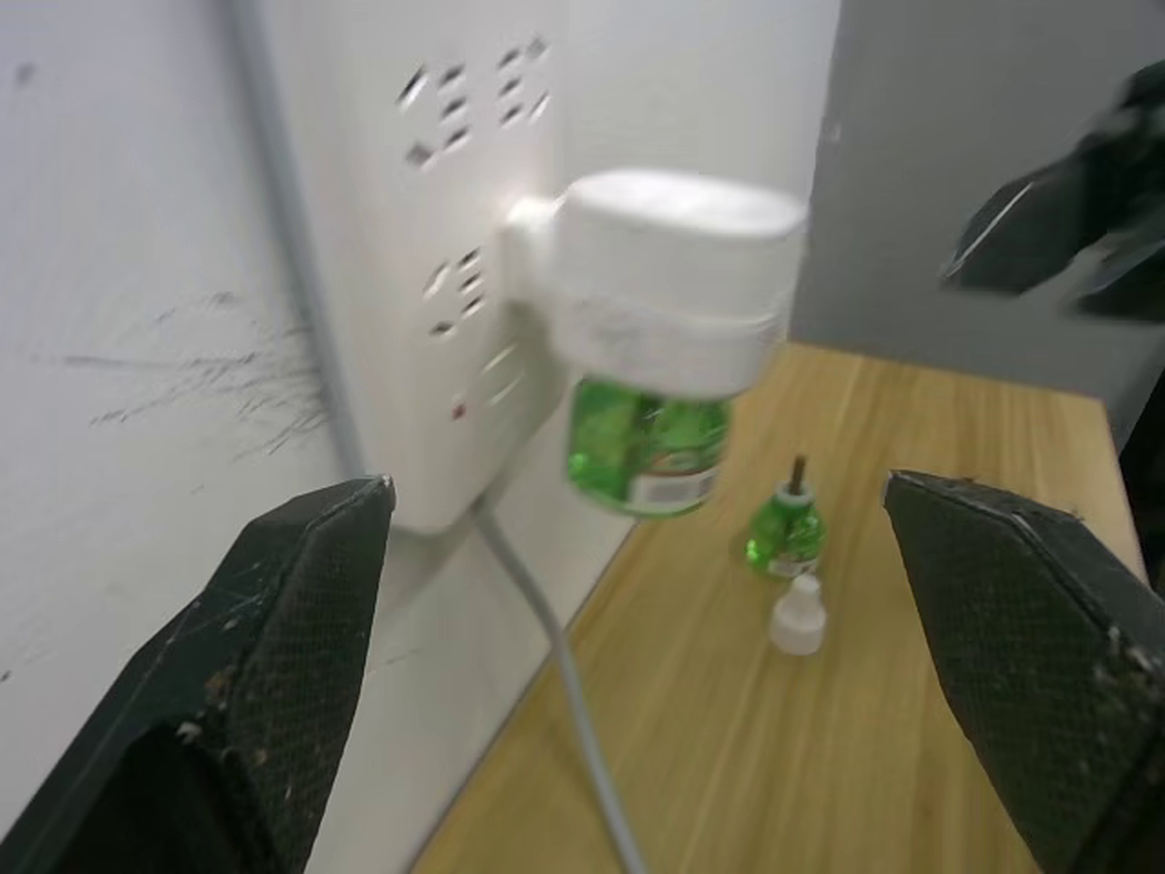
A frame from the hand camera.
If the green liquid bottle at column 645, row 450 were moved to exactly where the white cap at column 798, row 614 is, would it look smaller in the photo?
yes

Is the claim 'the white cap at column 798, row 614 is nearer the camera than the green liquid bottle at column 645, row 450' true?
no

